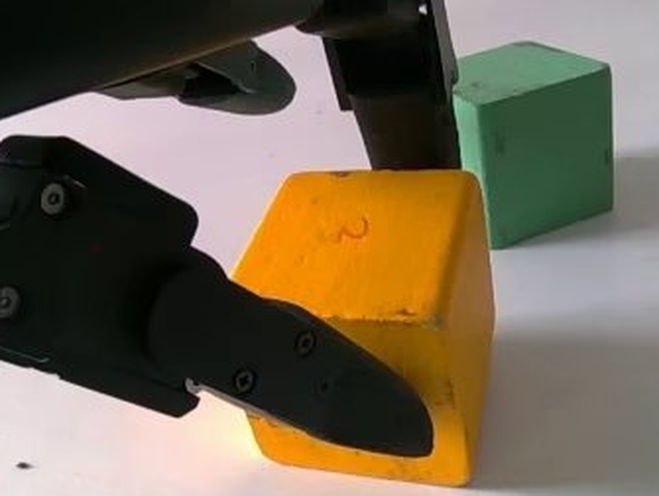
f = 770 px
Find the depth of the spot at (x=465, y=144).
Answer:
22.0 centimeters
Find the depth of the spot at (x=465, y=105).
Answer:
21.2 centimeters
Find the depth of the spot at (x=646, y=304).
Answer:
20.6 centimeters
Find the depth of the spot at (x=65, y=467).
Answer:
18.5 centimeters
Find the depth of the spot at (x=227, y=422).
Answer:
19.0 centimeters
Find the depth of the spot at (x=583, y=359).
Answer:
19.2 centimeters
